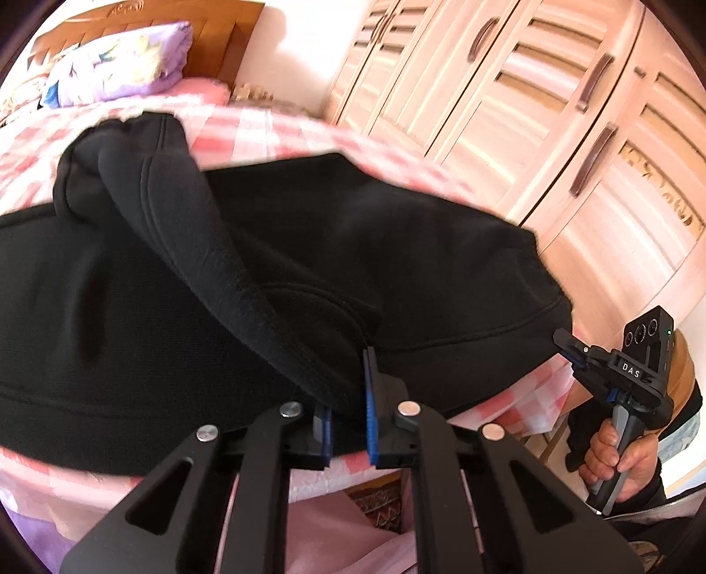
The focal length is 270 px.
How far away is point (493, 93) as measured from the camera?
20.22 inches

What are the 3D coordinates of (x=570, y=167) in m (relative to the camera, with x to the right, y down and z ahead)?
(0.458, -0.260, 0.384)

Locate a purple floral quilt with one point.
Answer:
(118, 61)

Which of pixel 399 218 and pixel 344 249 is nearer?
pixel 344 249

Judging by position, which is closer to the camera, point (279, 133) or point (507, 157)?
point (279, 133)

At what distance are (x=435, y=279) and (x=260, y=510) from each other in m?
0.219

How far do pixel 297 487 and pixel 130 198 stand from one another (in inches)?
7.81

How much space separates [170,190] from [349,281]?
0.438 feet

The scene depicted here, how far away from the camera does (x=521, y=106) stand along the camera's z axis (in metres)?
0.454

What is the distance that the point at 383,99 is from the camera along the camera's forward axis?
3.086 ft

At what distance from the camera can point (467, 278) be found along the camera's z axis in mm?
254

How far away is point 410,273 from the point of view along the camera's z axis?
222 mm

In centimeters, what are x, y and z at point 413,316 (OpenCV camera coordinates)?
(4.5, 1.8, 19.5)

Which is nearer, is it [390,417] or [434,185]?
[390,417]

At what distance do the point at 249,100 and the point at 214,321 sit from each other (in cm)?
163.9

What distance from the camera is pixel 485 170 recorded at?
0.584 m

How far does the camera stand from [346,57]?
1221 mm

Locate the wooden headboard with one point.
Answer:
(220, 39)

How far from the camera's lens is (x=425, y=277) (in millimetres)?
227
